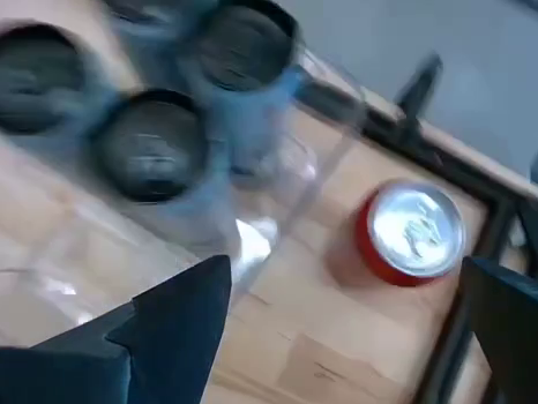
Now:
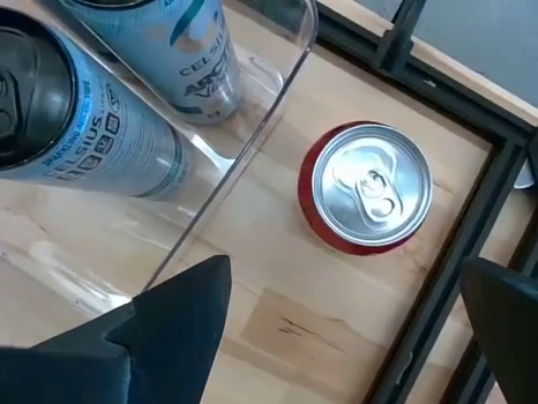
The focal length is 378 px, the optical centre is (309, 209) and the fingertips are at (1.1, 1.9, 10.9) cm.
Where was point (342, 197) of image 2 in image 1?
[394, 238]
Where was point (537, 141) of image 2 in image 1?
[527, 205]
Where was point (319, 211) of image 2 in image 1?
[375, 247]
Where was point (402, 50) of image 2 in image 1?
[414, 130]
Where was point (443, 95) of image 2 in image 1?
[448, 166]
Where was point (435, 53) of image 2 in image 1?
[437, 132]
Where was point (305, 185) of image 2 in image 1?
[362, 229]
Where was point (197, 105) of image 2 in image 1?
[254, 169]
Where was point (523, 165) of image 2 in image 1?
[516, 223]
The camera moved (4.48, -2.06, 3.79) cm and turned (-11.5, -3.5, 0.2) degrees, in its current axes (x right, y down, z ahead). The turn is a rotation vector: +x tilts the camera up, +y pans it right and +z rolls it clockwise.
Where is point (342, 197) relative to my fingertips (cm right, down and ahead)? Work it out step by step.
In image 1: (394, 238)
Lens distortion: small
Without the rotation = (394, 238) rotated by (11.5, 3.5, -0.2) degrees = (419, 161)
Disparity in x = 419 − 342 = 77 px
Pixels from centre = 419 − 309 = 110 px
Depth = (focal length × move right − pixels from centre × move ahead) ÷ disparity = (378 × 4.48 − 110 × 3.79) ÷ 77 = (1693.44 − 416.9) ÷ 77 = 1276.54 ÷ 77 = 16.6 cm
Right of the camera = (x − centre x) × depth ÷ focal length = (342 − 309) × 16.6 ÷ 378 = 1.4 cm
Down from the camera = (y − centre y) × depth ÷ focal length = (197 − 209) × 16.6 ÷ 378 = -0.5 cm
From the fingertips = (right, down, depth) − fingertips = (1.4, -0.5, 16.6) − (1.1, 1.9, 10.9) = (0.3, -2.4, 5.7) cm
Between the fingers? no
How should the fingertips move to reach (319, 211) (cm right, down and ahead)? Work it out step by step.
In image 1: (375, 247)
Lens distortion: small
Without the rotation = (375, 247) rotated by (11.5, 3.5, -0.2) degrees = (399, 171)
Disparity in x = 399 − 319 = 80 px
Pixels from centre = 399 − 309 = 90 px
Depth = (focal length × move right − pixels from centre × move ahead) ÷ disparity = (378 × 4.48 − 90 × 3.79) ÷ 80 = (1693.44 − 341.1) ÷ 80 = 1352.34 ÷ 80 = 16.9 cm
Right of the camera = (x − centre x) × depth ÷ focal length = (319 − 309) × 16.9 ÷ 378 = 0.4 cm
Down from the camera = (y − centre y) × depth ÷ focal length = (211 − 209) × 16.9 ÷ 378 = 0.1 cm
From the fingertips = (right, down, depth) − fingertips = (0.4, 0.1, 16.9) − (1.1, 1.9, 10.9) = (-0.7, -1.8, 6.0) cm
Between the fingers? no
